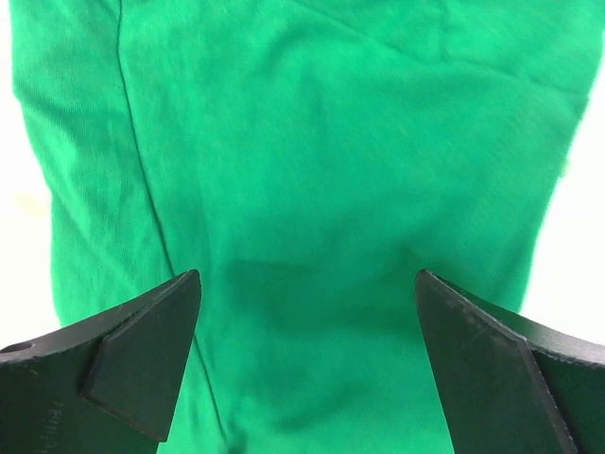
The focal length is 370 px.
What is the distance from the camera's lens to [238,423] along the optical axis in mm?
180

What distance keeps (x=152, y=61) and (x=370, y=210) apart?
0.113m

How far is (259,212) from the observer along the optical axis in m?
0.161

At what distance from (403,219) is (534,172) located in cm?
5.4

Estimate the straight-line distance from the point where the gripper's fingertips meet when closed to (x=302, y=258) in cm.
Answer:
1.4

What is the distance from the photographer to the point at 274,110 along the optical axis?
0.154 meters

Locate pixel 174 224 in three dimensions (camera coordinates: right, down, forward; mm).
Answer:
(-62, -4, 169)

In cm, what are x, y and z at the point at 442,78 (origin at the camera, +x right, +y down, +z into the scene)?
(5.1, -5.9, 14.1)

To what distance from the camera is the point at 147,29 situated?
156 mm

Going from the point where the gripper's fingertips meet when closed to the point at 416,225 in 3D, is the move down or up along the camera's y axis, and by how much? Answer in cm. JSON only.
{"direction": "up", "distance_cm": 2.1}

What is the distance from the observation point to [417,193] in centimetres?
15.0

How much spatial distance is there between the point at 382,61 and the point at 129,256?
0.140m

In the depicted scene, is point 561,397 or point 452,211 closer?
point 561,397

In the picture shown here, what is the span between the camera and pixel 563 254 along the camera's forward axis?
0.151m

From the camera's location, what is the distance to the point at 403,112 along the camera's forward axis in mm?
147

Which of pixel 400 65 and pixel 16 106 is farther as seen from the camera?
pixel 16 106

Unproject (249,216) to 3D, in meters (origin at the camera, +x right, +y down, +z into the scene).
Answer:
(-0.027, -0.007, 0.162)

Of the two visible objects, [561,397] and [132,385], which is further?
[132,385]

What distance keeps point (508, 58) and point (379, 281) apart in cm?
9.9

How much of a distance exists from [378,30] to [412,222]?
76mm

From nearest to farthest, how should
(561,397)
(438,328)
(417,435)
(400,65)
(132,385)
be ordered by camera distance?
(561,397), (132,385), (438,328), (400,65), (417,435)

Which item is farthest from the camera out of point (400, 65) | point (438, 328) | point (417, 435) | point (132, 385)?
point (417, 435)

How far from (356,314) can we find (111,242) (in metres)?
0.117

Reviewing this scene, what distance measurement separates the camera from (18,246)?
0.189m

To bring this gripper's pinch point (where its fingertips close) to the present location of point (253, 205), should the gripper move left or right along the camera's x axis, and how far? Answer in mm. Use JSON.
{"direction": "left", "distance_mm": 23}

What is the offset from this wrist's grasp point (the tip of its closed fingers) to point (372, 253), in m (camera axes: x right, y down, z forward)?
(0.028, -0.009, 0.008)

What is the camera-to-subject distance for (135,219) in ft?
0.561
